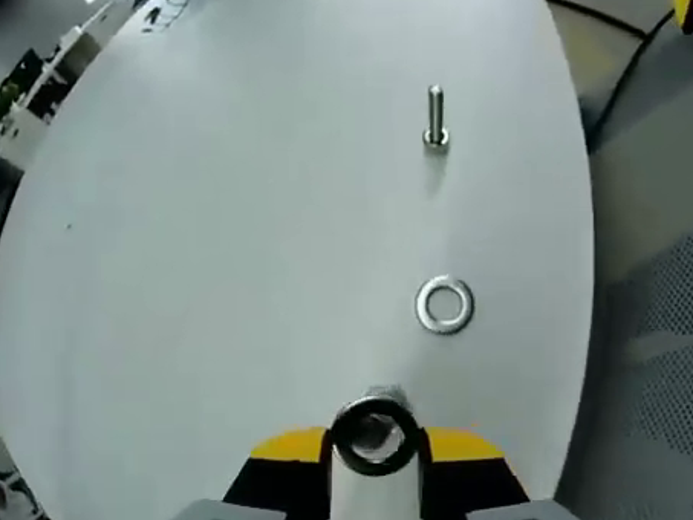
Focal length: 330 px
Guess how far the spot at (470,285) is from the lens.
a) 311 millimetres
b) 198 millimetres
b)
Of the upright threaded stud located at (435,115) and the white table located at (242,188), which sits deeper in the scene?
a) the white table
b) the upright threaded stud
a)
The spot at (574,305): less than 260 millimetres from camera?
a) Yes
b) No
a)
